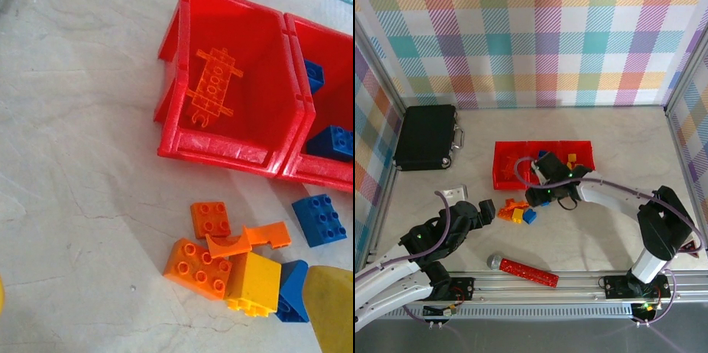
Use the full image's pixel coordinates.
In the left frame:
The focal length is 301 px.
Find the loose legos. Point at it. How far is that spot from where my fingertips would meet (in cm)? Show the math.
Where the fingertips would meet: at (152, 284), depth ~ 9.3 cm
Loose legos: at (201, 269), depth ~ 24.0 cm
Ahead = object depth - fingertip depth = 24.0 - 9.3 = 14.7 cm
Right of the fingertips ~ 4.0 cm
Down from the fingertips ~ 4.4 cm
Straight-line distance = sqrt(ahead**2 + right**2 + down**2) = sqrt(14.7**2 + 4.0**2 + 4.4**2) = 15.9 cm
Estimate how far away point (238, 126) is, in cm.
33.7
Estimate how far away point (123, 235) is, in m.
0.254
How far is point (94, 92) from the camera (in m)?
0.307
